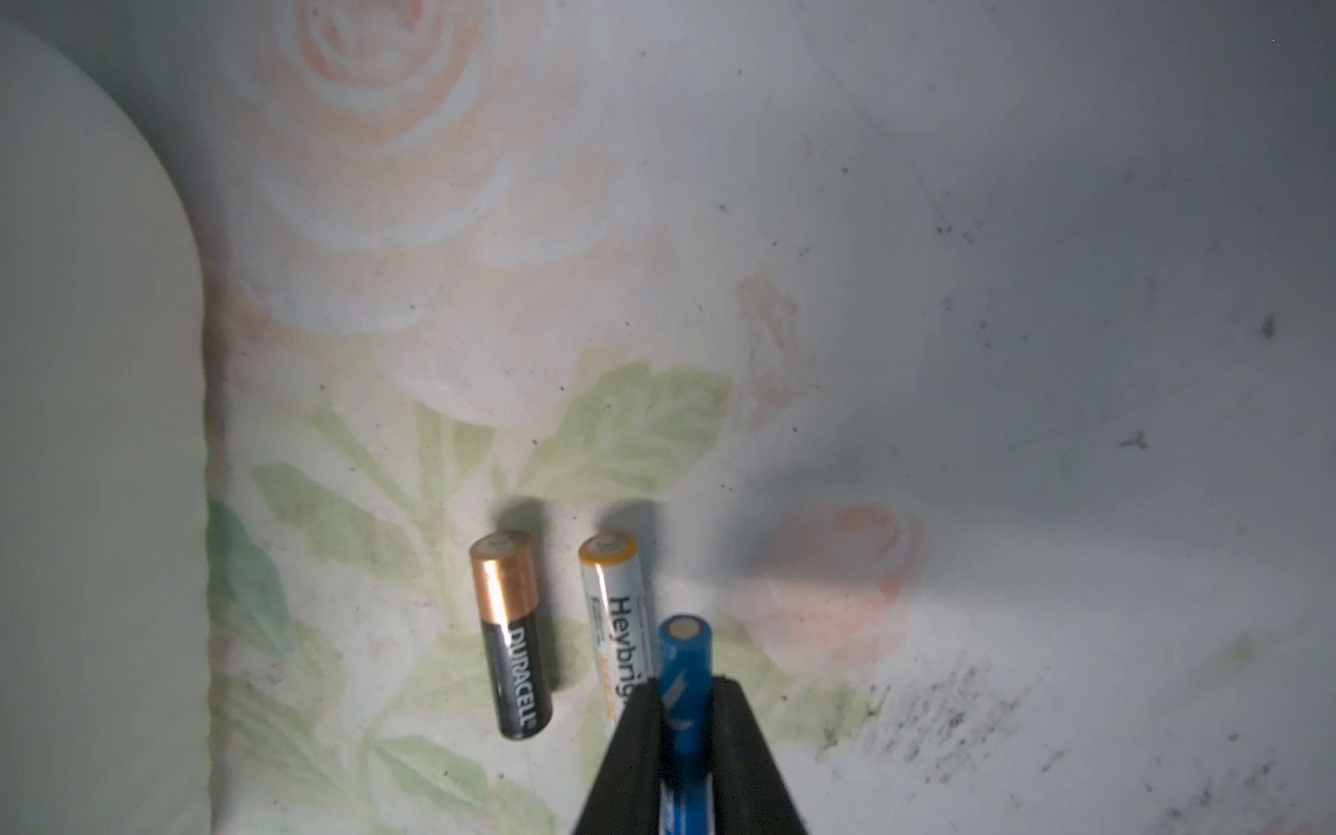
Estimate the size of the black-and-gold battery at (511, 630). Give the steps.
Physical span ≈ 5.0 cm
Opposite edges: (498, 531), (527, 737)
Span in the image = √((527 − 498)² + (737 − 531)²) = 208 px
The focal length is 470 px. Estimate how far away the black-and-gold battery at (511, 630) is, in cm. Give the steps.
Distance = focal length × physical span / span in the image = 470 × 5.0 / 208 = 11.3 cm
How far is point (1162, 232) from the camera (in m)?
0.096
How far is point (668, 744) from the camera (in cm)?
8.4
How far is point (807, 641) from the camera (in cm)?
12.2
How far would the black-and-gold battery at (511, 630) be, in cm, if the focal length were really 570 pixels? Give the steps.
Distance = focal length × physical span / span in the image = 570 × 5.0 / 208 = 13.7 cm
